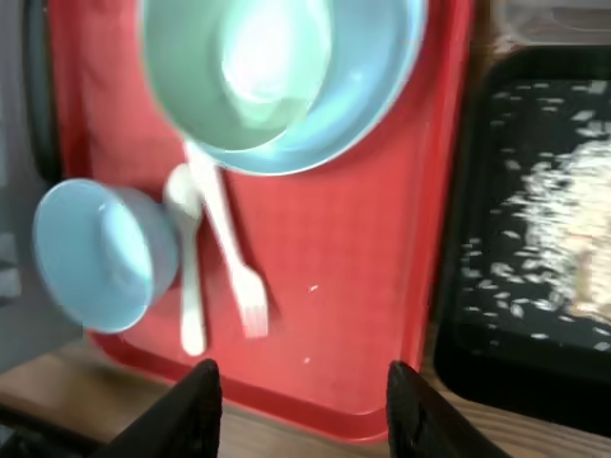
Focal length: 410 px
Input: To have my jaws aim straight at the black tray located at <545, 379>, which way in my camera view: up or down? Tell me briefly.
Output: Down in the wrist-cam view.
Input: How far must I push the gripper forward so the fingertips line up with the black tray located at <545, 379> (m)? Tell me briefly.
Output: 0.114 meters.
Input: left or right for the red tray located at <339, 222>
Tell me briefly.
Output: Going by the photo, right.
